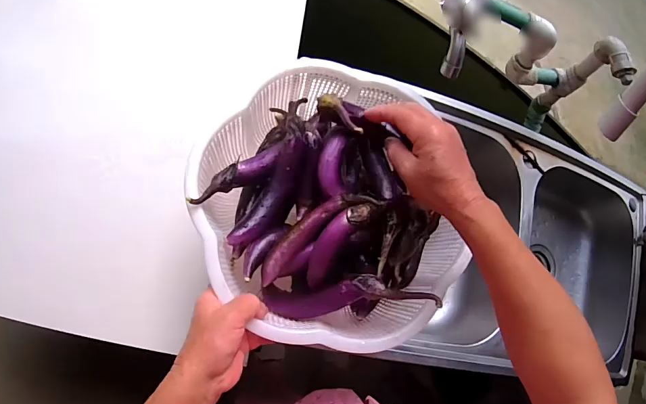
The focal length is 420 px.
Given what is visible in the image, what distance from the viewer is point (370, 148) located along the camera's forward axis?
42.8cm

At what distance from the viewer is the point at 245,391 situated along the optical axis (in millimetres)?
892

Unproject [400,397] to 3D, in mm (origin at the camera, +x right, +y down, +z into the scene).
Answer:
(226, 518, 1030)

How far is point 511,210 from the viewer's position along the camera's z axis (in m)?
0.672

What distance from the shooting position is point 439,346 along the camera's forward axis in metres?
0.603

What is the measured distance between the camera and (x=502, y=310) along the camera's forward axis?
325 mm

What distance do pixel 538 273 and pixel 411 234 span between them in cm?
12.6

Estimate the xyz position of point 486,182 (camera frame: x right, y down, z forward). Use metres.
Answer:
(0.280, -0.041, 0.678)

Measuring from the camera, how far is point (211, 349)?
30.7cm

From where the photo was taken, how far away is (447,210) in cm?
33.9

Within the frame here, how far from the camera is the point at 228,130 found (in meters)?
0.409

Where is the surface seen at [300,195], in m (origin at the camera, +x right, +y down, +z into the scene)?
(-0.023, -0.007, 0.425)

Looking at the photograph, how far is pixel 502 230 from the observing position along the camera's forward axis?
0.322 metres
